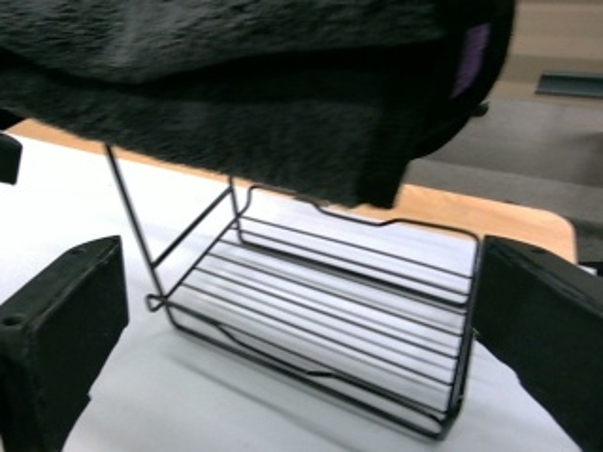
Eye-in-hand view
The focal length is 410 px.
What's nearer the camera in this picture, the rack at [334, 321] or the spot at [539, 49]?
The rack at [334, 321] is closer to the camera.
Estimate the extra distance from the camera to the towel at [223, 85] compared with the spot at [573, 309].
The gap is 33 millimetres.
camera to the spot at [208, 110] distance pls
Close to 108 millimetres.
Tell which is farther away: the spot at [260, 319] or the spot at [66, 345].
The spot at [260, 319] is more distant.
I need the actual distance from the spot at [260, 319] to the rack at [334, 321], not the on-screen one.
I'd say 55 millimetres.
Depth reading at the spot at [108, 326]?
Roughly 81 millimetres.
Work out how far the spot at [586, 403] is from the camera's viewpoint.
Maybe 70 millimetres.
